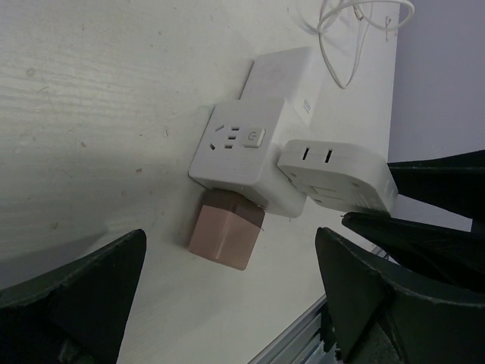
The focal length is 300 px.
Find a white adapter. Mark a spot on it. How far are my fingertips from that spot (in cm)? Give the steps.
Where the fingertips would meet: pixel (231, 233), depth ~ 14.8 cm
White adapter: pixel (345, 177), depth ~ 14.1 cm
Forward = object depth - fingertip depth = 14.1 - 14.8 = -0.7 cm
Right of the fingertips ~ 5.5 cm
Down from the fingertips ~ -2.8 cm
Straight-line distance = sqrt(forward**2 + right**2 + down**2) = sqrt((-0.7)**2 + 5.5**2 + (-2.8)**2) = 6.2 cm
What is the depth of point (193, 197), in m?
0.20
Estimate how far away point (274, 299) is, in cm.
30.7
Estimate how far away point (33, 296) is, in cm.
7.3
